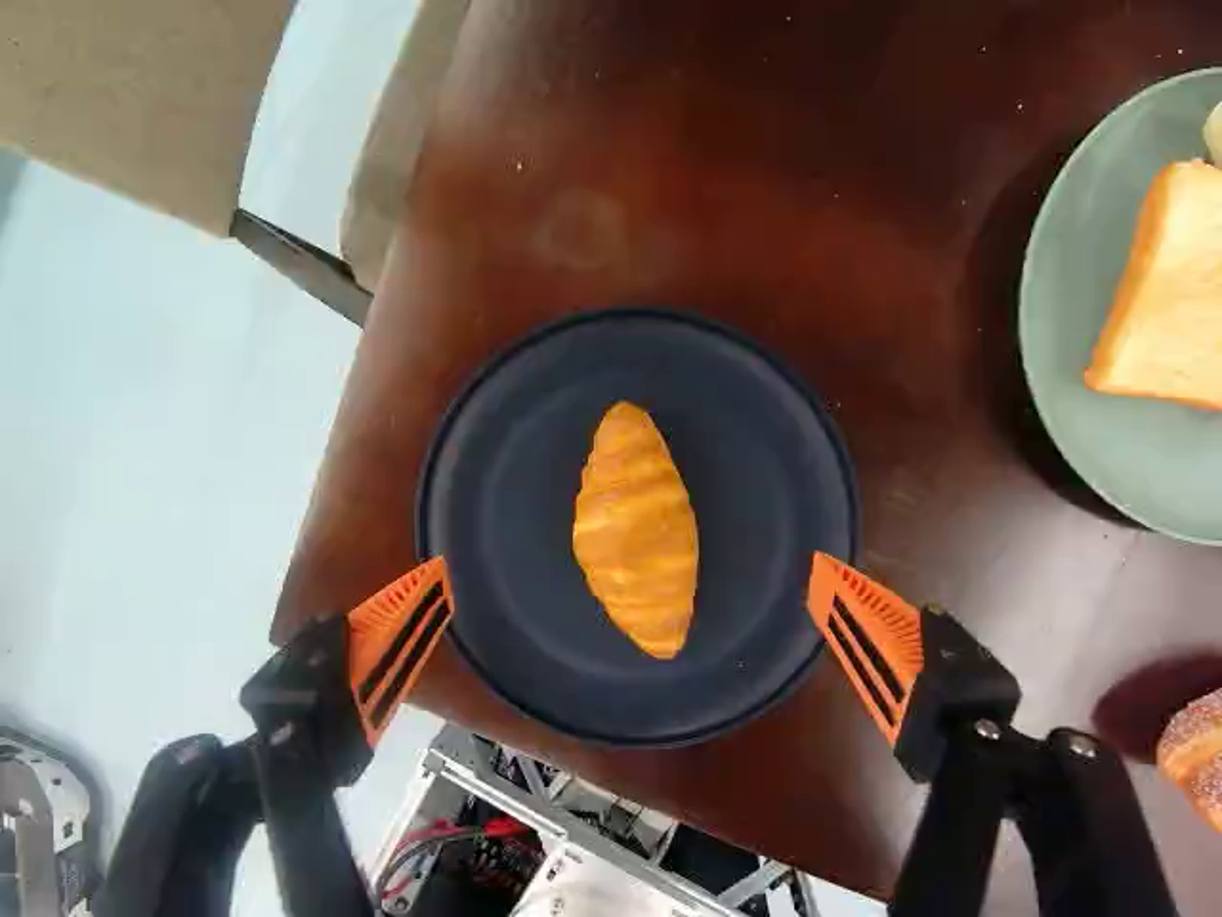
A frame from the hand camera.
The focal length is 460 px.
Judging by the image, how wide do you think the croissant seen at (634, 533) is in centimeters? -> 6.6 cm.
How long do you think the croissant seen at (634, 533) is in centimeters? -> 13.0 cm.
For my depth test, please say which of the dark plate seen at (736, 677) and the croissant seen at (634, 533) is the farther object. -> The dark plate.
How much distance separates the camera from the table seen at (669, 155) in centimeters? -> 25.9 cm.
